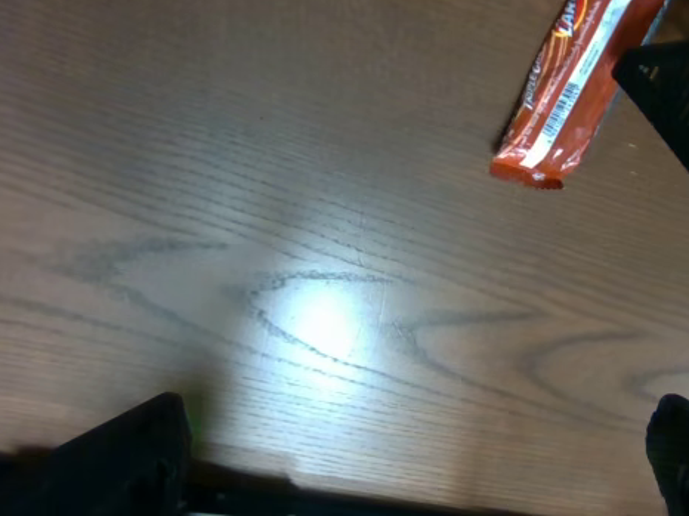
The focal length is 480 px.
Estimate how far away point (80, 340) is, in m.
0.317
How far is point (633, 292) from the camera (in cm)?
34.9
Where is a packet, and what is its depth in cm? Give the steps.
Pixel: (609, 14)
Endpoints: (537, 56), (612, 94)
Size in pixels = √((612 - 537)² + (94 - 56)²) = 84 px
True size ≈ 4.7 cm
Depth = focal length · true size / size in pixels = 480 · 4.7 / 84 = 26.9 cm
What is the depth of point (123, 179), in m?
0.280
